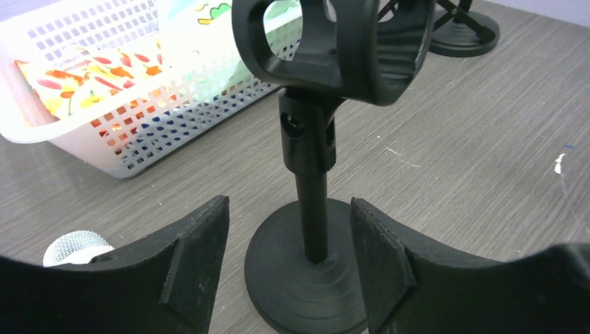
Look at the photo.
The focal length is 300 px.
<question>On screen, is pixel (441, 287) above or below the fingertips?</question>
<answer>Below</answer>
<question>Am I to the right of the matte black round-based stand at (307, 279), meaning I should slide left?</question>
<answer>No</answer>
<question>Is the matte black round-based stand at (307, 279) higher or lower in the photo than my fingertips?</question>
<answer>Lower</answer>
